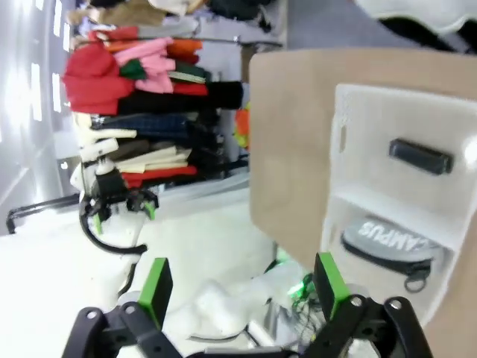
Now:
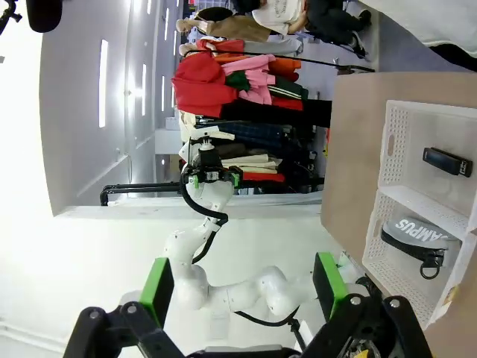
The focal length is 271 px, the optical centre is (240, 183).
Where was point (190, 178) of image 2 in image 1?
[90, 220]
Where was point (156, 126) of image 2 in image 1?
[53, 129]
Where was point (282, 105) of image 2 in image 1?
[184, 92]
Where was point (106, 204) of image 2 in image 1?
[13, 232]
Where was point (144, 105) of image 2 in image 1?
[40, 108]
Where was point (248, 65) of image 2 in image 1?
[143, 51]
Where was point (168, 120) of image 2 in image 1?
[66, 120]
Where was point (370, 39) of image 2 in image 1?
[277, 11]
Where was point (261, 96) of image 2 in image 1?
[160, 84]
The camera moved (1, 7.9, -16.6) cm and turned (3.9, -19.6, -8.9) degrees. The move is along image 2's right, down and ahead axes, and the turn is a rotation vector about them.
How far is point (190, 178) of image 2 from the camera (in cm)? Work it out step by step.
Match in image 1: (90, 220)
Lens distortion: too large to triangulate
Depth by eye ≈ 65.9 cm
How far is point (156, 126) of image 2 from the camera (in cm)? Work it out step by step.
Match in image 1: (53, 129)
Lens distortion: too large to triangulate
Depth by eye ≈ 591.0 cm
